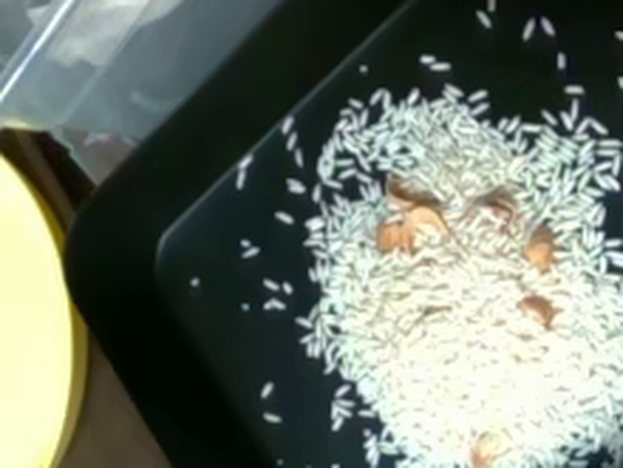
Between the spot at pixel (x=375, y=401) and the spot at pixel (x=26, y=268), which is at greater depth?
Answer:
The spot at pixel (x=26, y=268)
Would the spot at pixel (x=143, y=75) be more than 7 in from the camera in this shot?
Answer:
Yep
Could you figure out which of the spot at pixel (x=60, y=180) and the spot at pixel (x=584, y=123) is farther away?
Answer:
The spot at pixel (x=60, y=180)
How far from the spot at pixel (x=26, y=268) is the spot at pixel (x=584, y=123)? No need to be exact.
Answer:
9 in
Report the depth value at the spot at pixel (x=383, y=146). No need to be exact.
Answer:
12 in
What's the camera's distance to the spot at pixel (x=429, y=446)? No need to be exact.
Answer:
12 in
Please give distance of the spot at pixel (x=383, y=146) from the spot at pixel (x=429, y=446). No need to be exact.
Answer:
4 in
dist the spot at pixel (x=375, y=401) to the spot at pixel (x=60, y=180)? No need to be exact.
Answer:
6 in
